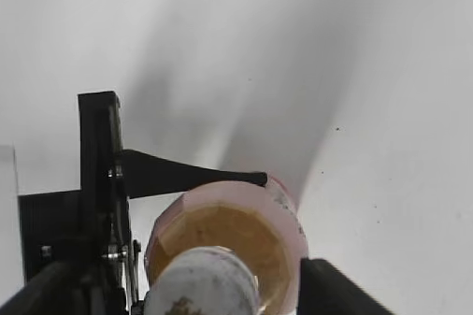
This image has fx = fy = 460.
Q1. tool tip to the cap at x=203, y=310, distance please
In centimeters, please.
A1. 0.7 cm

